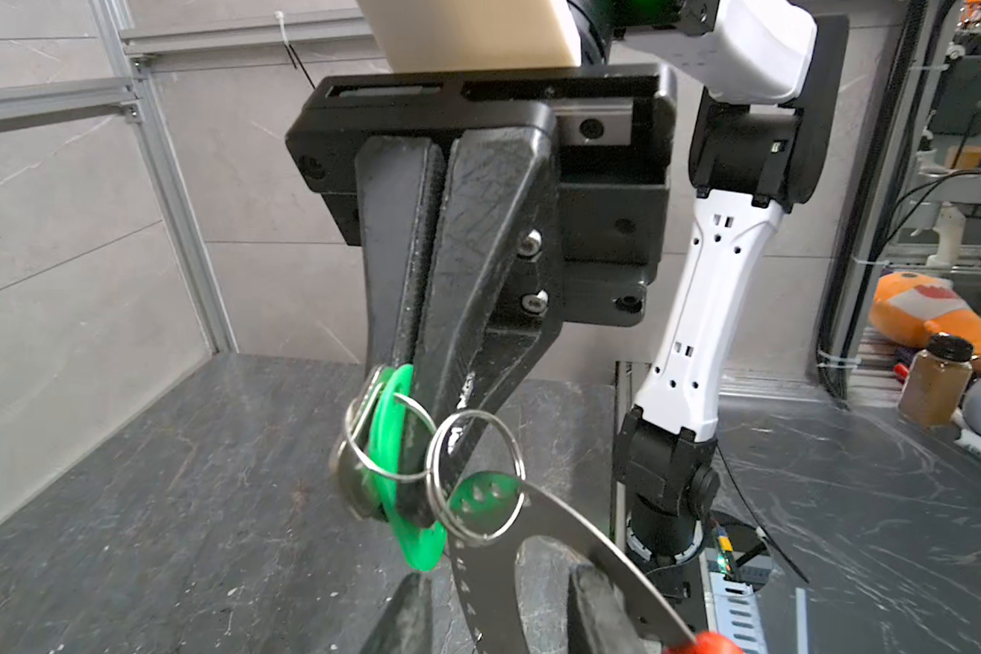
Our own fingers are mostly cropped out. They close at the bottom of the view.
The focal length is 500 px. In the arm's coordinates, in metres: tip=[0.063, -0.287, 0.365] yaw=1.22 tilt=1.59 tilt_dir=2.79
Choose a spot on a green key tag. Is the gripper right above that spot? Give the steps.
Green key tag: pixel (422, 544)
Going straight down, the gripper lands: below the image
Error right in the image ~ -0.015 m
Error up in the image ~ 0.013 m
Image right, in the arm's axes = (cos(yaw), sin(yaw)) = (cos(1.22), sin(1.22)) = (0.344, 0.939)
Image up, in the arm's axes = (-sin(yaw), cos(yaw)) = (-0.939, 0.344)
Move = error right * image right + error up * image up = -0.015 * (0.344, 0.939) + 0.013 * (-0.939, 0.344) = (-0.017, -0.010) m
Target = tip + move = (0.063, -0.287) + (-0.017, -0.010) = (0.046, -0.297) m
Distance to move = sqrt((-0.017)**2 + (-0.010)**2) = 0.01972 m
Lined up (within 0.02 m)? 0.01972 < 0.02, so yes
